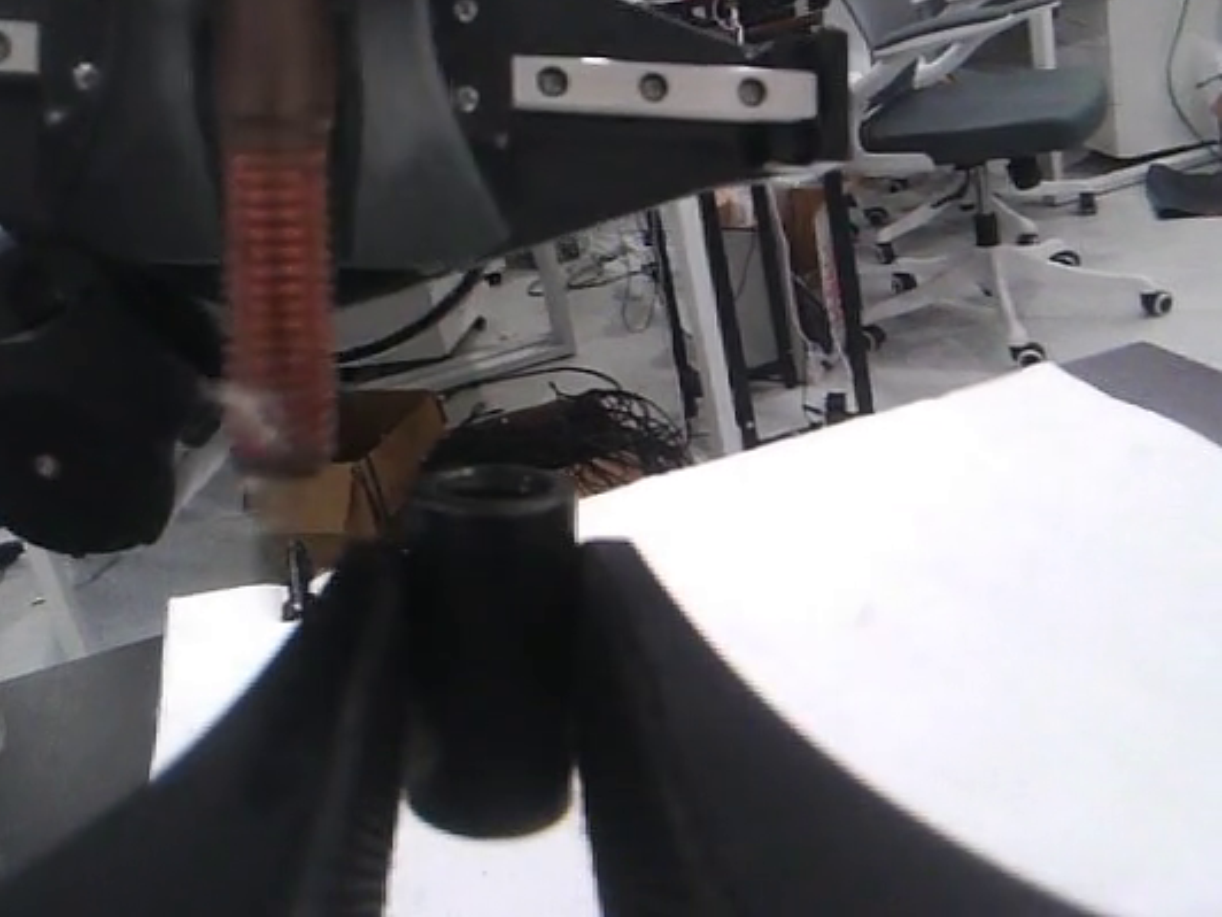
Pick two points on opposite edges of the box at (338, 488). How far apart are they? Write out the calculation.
Physical size ≈ 40.2 cm
Opposite edges: (286, 542), (431, 394)
Size in pixels = √((431 - 286)² + (542 - 394)²) = 207 px
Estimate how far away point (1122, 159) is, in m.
3.188
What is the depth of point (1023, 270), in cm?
259.1
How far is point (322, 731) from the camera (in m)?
0.080
